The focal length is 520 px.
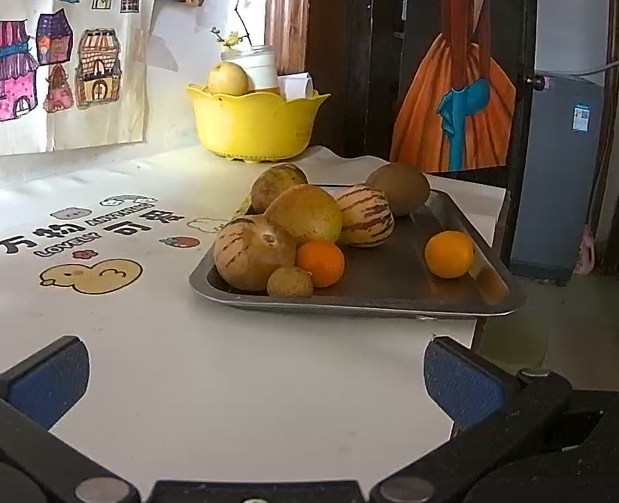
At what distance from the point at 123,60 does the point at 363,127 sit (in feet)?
1.813

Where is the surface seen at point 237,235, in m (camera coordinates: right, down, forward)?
(-0.043, -0.010, 0.309)

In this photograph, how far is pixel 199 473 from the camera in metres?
0.172

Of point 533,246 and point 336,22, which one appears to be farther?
point 533,246

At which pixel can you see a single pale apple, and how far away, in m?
(228,80), 0.638 m

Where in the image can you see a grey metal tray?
(390,287)

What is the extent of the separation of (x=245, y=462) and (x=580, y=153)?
201.5 centimetres

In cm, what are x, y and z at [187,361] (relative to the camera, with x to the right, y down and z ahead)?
(-5.7, 5.3, 24.1)

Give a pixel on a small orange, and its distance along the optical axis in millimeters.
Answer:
(320, 262), 325 millimeters

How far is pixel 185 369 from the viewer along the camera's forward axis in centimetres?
23.4

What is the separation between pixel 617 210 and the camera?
2.139m

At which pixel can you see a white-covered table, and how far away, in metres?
(126, 363), 0.232 metres

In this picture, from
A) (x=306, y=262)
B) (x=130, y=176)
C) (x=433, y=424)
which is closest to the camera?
(x=433, y=424)

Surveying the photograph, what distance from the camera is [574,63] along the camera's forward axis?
211.6 centimetres

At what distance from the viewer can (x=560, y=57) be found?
7.010 feet

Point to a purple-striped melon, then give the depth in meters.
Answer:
(254,253), 0.304 meters

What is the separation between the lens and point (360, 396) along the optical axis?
0.228 meters

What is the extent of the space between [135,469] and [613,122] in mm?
2515

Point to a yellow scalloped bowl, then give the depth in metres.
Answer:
(258, 127), 0.674 metres

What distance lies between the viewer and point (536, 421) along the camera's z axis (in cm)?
7.4

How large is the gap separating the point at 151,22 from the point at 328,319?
55.4 centimetres

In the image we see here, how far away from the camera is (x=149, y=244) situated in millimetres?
384

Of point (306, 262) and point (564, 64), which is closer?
point (306, 262)
